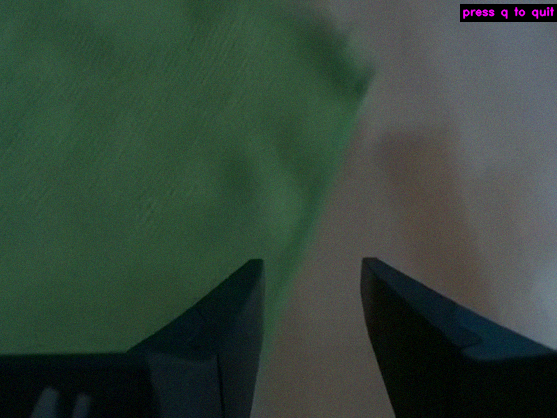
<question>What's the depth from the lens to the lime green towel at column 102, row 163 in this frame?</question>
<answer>131 mm</answer>
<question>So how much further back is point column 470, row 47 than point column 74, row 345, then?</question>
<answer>70 mm</answer>
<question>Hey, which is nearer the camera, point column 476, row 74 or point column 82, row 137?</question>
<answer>point column 82, row 137</answer>
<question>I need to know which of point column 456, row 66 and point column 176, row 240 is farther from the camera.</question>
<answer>point column 456, row 66</answer>
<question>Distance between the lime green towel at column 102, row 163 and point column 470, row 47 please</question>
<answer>176 mm</answer>
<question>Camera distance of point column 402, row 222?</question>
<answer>147 mm</answer>
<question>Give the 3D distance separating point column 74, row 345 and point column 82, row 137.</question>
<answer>70 mm</answer>
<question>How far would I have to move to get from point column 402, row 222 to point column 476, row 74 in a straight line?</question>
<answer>89 mm</answer>
